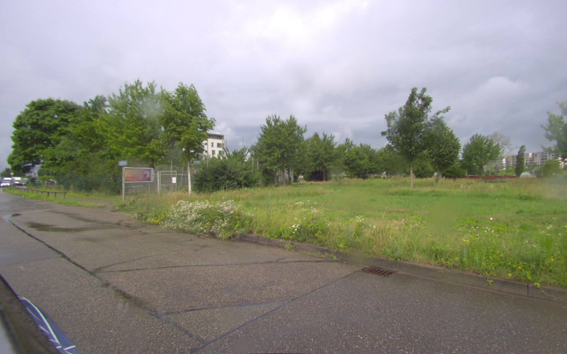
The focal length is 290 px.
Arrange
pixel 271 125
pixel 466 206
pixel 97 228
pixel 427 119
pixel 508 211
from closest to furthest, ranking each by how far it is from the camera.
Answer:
pixel 97 228
pixel 508 211
pixel 466 206
pixel 427 119
pixel 271 125

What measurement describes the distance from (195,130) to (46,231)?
348 inches

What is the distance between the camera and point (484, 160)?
44551 mm

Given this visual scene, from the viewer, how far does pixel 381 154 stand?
79.0m

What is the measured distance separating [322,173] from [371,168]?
67.0 ft

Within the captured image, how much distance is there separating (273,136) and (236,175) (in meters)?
17.1

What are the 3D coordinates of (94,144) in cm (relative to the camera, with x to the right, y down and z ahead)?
(-2137, -358, 3400)

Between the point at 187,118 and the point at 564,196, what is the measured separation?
20076 mm

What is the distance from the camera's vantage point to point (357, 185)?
36.4 m

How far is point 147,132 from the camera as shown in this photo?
22.7m

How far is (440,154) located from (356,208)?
98.5 feet

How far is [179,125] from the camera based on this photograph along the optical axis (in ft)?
59.6

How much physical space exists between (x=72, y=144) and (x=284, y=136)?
25072 mm

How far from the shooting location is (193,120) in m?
16.1

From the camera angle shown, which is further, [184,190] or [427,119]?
[427,119]

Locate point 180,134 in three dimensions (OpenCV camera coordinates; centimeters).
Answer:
(-593, -243, 1775)

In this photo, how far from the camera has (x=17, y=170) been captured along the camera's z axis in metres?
48.6

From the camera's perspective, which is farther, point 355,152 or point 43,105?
point 355,152

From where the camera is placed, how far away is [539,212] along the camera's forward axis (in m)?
9.70

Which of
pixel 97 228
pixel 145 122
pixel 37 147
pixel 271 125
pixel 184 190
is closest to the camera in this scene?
pixel 97 228

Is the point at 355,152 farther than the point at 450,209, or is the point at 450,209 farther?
the point at 355,152

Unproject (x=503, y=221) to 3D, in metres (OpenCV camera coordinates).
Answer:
(6.16, 1.22, 8.07)

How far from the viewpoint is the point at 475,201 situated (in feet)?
47.1
